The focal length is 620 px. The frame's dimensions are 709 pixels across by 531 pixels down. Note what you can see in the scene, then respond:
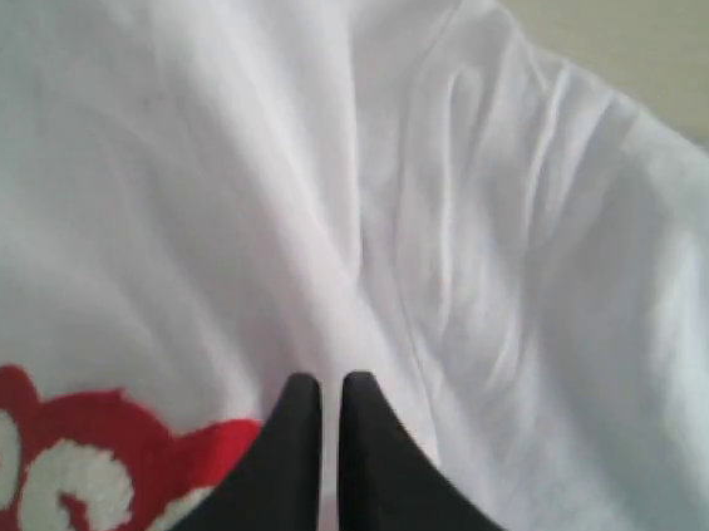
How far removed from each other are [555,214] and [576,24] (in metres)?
0.047

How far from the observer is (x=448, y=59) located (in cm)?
16.2

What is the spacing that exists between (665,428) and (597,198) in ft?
0.183

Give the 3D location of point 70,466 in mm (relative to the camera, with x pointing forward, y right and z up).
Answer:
(168, -77, -54)

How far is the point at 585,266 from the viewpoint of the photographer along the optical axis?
155 millimetres

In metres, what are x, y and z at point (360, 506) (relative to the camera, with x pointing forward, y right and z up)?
(0.076, 0.001, -0.029)

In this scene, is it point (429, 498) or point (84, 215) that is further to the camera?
point (84, 215)

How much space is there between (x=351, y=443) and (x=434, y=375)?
0.237ft

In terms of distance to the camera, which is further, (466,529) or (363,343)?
(363,343)

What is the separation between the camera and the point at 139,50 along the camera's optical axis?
17.0 centimetres

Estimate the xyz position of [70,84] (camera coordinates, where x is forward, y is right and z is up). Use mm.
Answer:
(177, -82, 52)

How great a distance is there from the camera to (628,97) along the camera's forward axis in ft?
0.504

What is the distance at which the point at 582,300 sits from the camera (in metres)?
0.154

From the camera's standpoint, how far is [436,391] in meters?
0.159

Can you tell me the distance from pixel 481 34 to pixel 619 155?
0.151 feet

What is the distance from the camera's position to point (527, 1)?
15.5 cm

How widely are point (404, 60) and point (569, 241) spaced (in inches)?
2.50

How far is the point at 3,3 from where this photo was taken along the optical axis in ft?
0.594

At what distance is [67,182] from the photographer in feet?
0.582

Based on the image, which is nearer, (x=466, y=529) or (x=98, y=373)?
(x=466, y=529)
